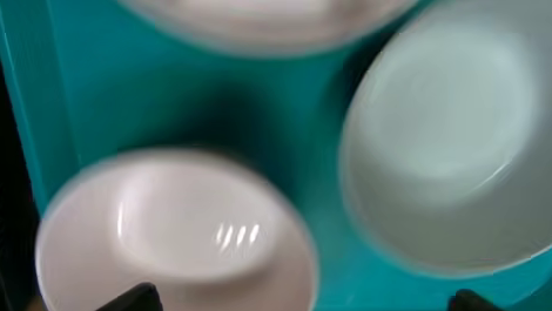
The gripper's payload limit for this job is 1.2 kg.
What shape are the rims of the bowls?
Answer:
The rims of the bowls are round.
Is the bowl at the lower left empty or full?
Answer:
The bowl at the lower left looks empty.
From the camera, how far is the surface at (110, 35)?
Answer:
Depth: 181mm.
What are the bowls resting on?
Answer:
They are resting on a teal surface that looks like a tray.
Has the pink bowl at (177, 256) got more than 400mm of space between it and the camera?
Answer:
no
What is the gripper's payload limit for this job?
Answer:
The payload limit is 1.2 kg.
